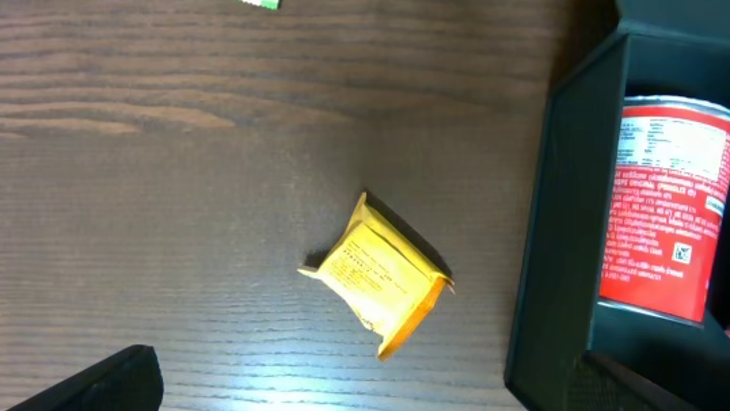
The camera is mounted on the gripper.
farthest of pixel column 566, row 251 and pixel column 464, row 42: pixel column 464, row 42
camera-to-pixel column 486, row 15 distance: 282 mm
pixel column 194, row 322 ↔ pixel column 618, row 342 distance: 254 mm
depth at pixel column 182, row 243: 270 mm
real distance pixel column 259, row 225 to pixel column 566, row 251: 173 mm
